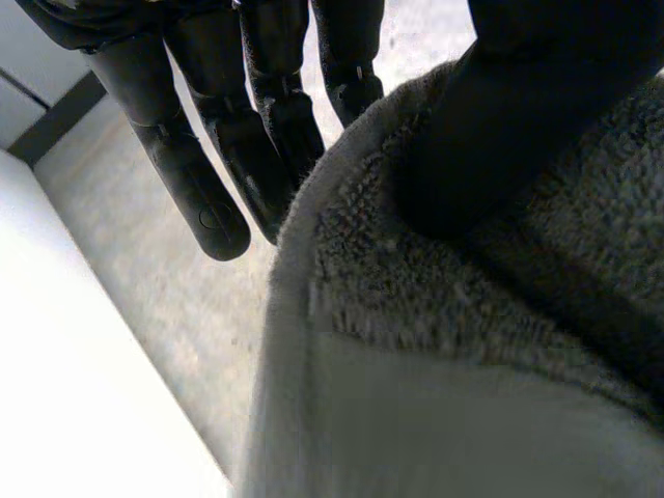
If I'm looking through this camera, how far away is the surface at column 460, row 24? Report lengths in cm.
85.0
Depth of the surface at column 195, row 375 from the viewer? Report lengths in cm.
72.9
Which one's further back, the surface at column 195, row 366 or the surface at column 79, row 205?
surface at column 79, row 205
camera to the surface at column 144, row 389 distance pls
Report lengths in cm.
67.2
Estimate the distance from the camera to the surface at column 19, row 105. Report lengths in cm.
108.1
Depth of the surface at column 86, row 451 from the viewer? Report lengths in cm.
48.1
Estimate the real-world distance between the surface at column 79, row 205 and the surface at column 460, row 24. Report lengths in cm.
98.3
